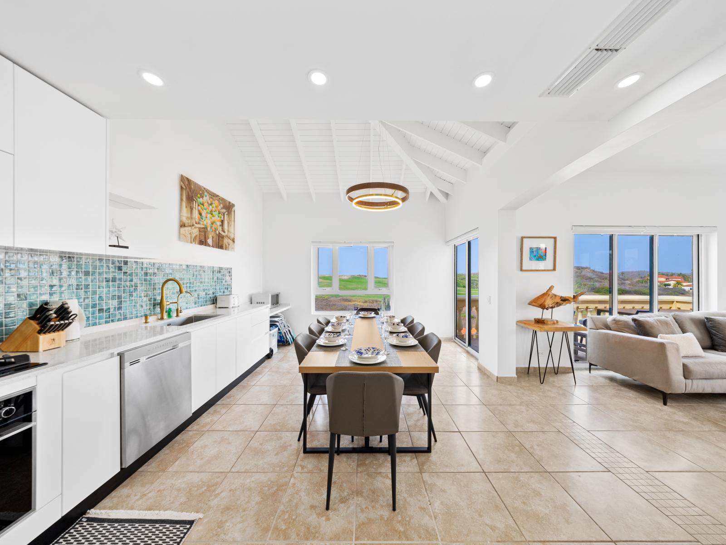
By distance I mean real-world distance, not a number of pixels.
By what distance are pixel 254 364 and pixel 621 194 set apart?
227 inches

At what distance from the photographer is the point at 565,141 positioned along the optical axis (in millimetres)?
2471

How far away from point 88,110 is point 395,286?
514cm

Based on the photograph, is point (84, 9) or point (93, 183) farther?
point (93, 183)

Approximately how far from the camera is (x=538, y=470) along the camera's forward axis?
2109mm

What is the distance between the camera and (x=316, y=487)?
1.95m

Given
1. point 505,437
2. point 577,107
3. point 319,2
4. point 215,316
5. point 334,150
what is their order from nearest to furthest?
point 319,2
point 577,107
point 505,437
point 215,316
point 334,150

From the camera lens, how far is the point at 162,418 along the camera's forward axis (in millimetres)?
2268

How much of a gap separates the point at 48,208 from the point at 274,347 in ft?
12.8

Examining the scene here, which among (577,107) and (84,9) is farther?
(577,107)

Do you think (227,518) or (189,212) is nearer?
(227,518)

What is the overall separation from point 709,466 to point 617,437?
0.51 m

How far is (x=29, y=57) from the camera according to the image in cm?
161

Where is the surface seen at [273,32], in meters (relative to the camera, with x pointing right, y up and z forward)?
(-0.43, 1.16, 1.45)

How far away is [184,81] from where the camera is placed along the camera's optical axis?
179 cm

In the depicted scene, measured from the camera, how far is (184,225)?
361cm

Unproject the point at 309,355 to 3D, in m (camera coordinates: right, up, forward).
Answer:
(-0.42, -0.65, 2.32)

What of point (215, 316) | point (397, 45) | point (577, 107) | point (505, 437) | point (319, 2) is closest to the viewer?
point (319, 2)

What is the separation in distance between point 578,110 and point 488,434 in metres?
2.61

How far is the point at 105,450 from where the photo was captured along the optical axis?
1803mm

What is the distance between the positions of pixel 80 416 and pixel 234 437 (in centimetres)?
119

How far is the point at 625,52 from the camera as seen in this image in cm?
155

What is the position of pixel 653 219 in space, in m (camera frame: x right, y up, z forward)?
(4.20, 0.76, 4.30)
